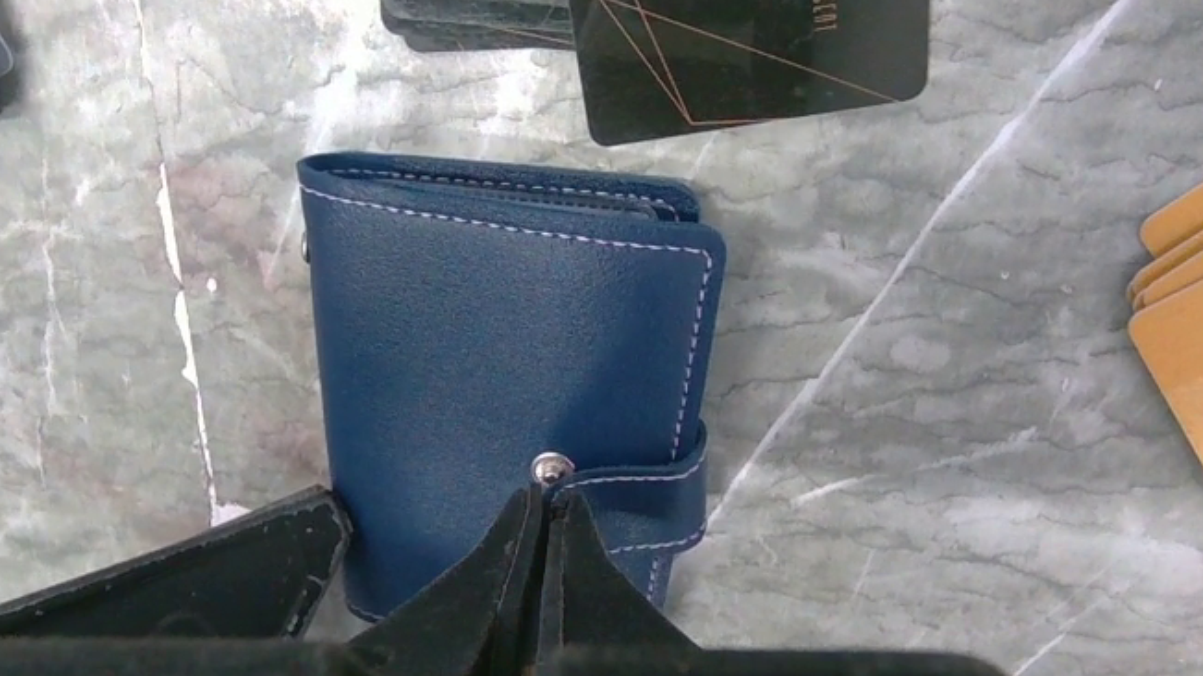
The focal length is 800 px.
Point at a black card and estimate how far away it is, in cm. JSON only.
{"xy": [719, 48], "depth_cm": 12.6}
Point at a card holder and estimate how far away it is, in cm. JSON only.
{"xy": [514, 281], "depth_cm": 14.1}
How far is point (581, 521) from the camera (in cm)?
12.2
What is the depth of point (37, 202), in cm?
17.2
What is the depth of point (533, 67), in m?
0.138
